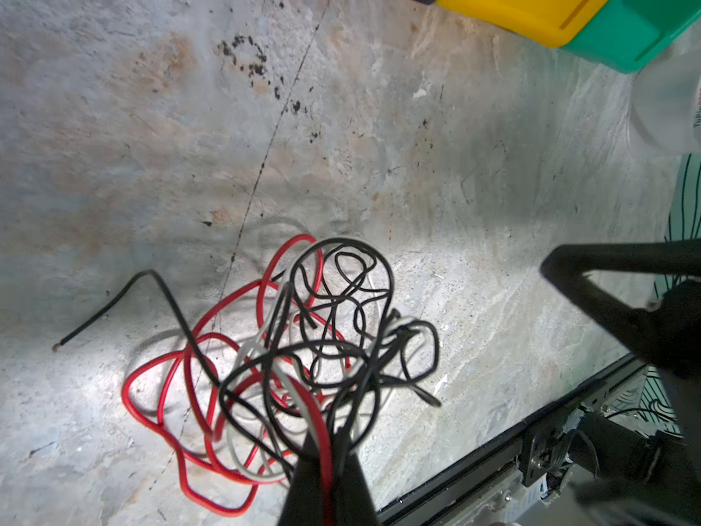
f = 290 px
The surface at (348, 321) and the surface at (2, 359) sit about 15.7 cm from each other.
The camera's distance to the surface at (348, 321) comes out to 18.8 cm.
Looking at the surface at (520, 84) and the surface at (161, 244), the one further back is the surface at (520, 84).
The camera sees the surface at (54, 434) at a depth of 11.0 cm.
